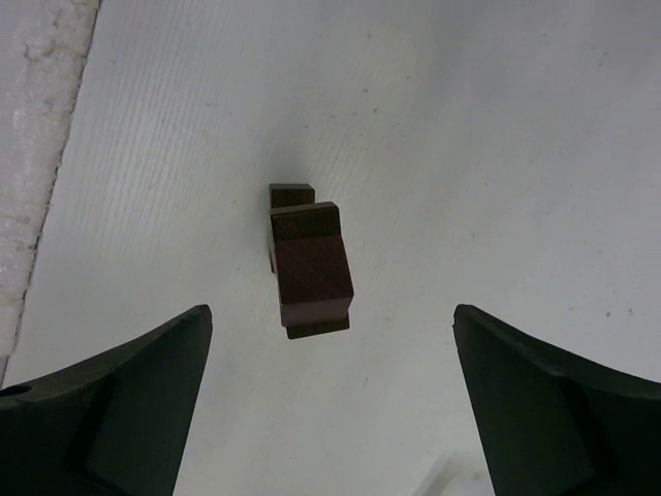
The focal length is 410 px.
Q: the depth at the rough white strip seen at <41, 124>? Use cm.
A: 25.1 centimetres from the camera.
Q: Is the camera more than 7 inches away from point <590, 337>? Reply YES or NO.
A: YES
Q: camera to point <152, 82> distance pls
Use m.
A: Maybe 0.261 metres.
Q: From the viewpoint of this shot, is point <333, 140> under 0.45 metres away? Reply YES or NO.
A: YES
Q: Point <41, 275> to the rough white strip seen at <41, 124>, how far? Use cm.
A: I'd say 10.3 centimetres.
